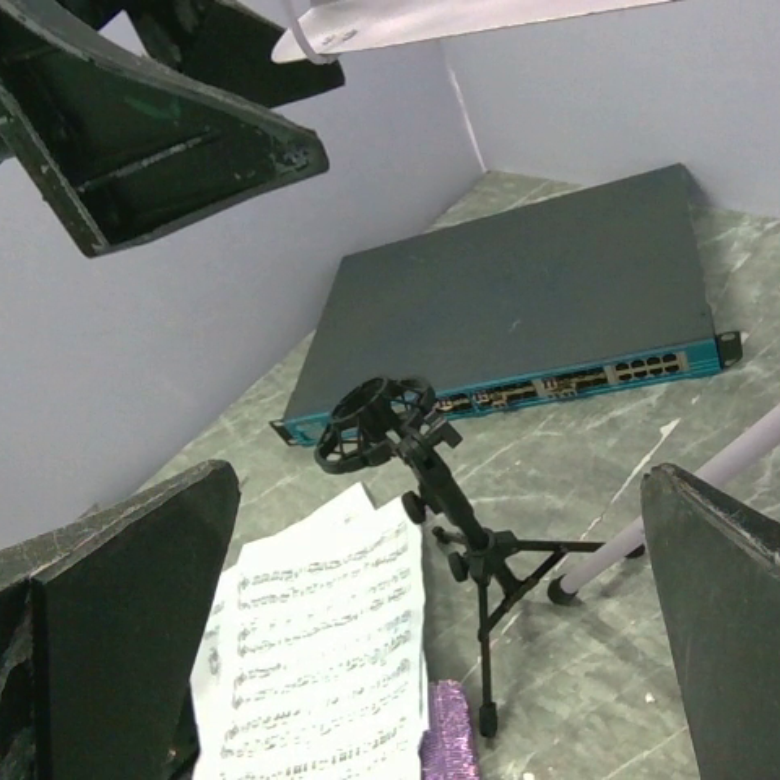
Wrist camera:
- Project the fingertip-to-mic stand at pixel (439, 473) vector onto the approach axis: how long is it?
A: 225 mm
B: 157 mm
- B
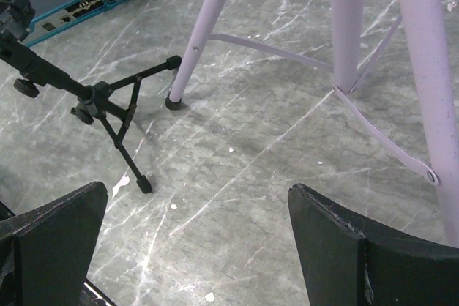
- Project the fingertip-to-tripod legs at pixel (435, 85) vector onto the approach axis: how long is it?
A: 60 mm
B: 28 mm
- B
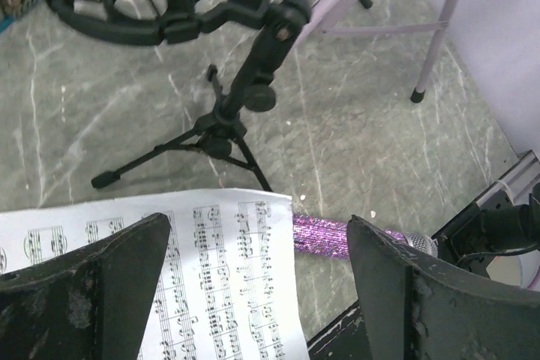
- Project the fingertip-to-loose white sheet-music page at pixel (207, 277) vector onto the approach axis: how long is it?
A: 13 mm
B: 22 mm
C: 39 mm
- C
